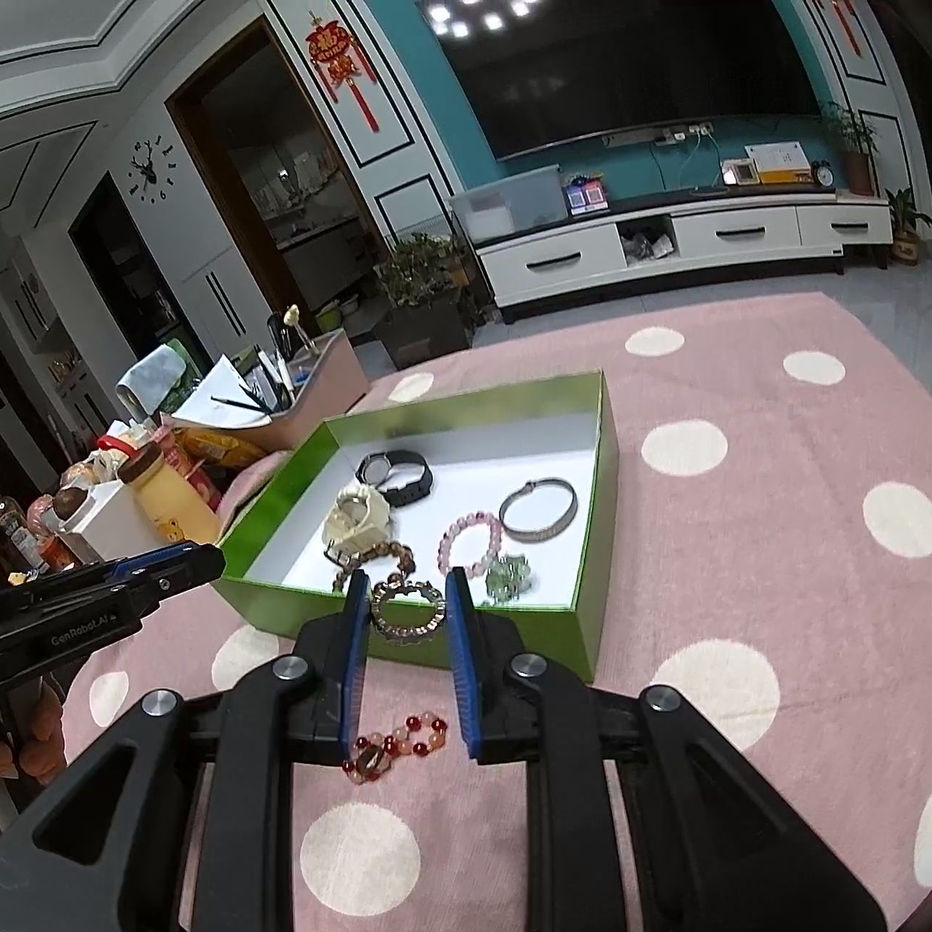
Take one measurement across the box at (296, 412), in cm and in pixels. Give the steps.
Actual span ~ 19.3 cm
Edges: (262, 449), (354, 352)
Span in the image = sqrt((354 - 262)**2 + (449 - 352)**2) = 134 px
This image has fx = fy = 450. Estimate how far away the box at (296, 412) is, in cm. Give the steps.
Depth = focal length * actual span / span in the image = 450 * 19.3 / 134 = 64.8 cm
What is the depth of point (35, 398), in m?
3.438
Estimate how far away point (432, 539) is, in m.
0.344
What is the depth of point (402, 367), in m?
1.972
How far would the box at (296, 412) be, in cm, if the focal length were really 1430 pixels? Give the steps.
Depth = focal length * actual span / span in the image = 1430 * 19.3 / 134 = 206.0 cm
